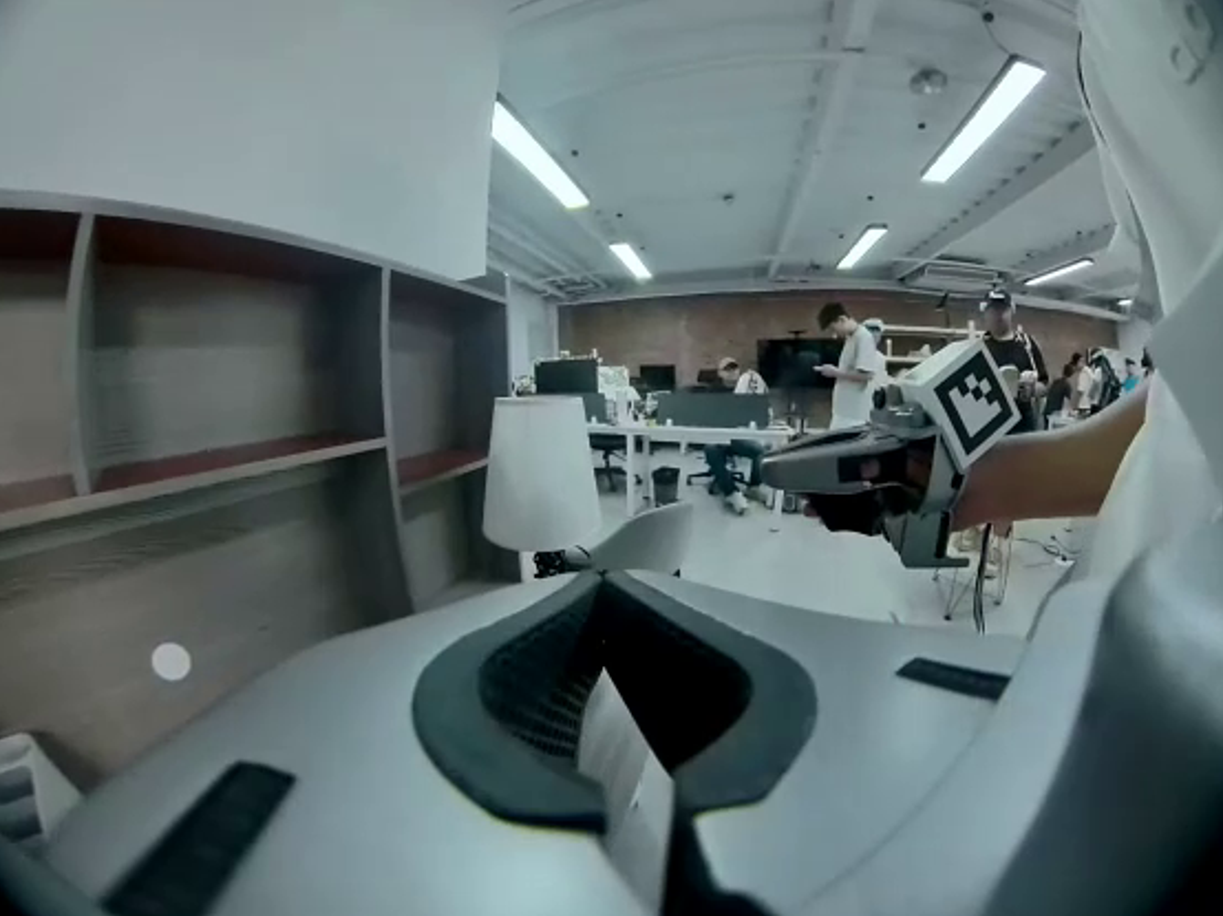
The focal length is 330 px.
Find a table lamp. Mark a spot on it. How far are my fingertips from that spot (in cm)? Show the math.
Where the fingertips would meet: at (613, 568), depth ~ 11.0 cm
Table lamp: at (539, 491), depth ~ 37.6 cm
Forward = object depth - fingertip depth = 37.6 - 11.0 = 26.6 cm
Right of the fingertips ~ -6.6 cm
Down from the fingertips ~ 3.4 cm
Total distance = sqrt(forward**2 + right**2 + down**2) = sqrt(26.6**2 + (-6.6)**2 + 3.4**2) = 27.6 cm
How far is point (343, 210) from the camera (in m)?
0.380
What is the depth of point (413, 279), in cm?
39.9
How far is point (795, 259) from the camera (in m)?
3.959
